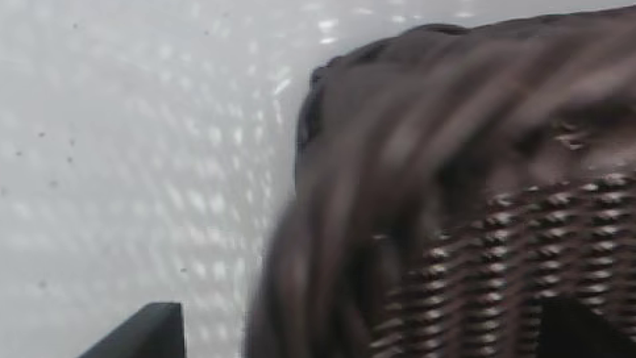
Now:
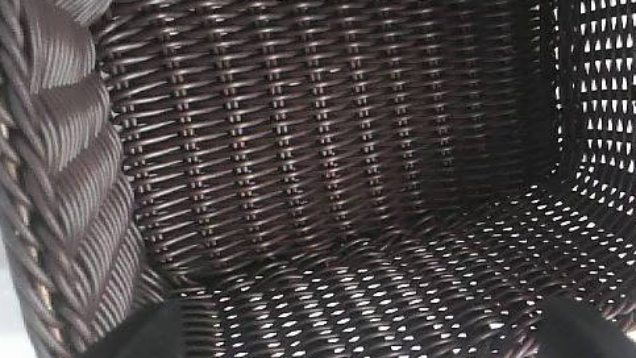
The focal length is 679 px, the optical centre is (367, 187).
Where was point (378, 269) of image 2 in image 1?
out of view
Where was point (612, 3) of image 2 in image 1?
out of view
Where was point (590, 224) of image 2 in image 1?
out of view
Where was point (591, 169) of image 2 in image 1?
out of view
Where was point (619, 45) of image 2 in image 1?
out of view
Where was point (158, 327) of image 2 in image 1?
on the gripper
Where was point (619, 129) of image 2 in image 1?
out of view
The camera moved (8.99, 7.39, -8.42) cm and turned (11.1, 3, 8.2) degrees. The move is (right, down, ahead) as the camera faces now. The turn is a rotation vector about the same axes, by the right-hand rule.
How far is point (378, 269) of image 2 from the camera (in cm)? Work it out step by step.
Same point in image 1: out of view, so can't triangulate
Estimated depth ≈ 31.0 cm
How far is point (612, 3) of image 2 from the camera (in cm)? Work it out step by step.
Same point in image 1: out of view, so can't triangulate
Estimated depth ≈ 32.1 cm
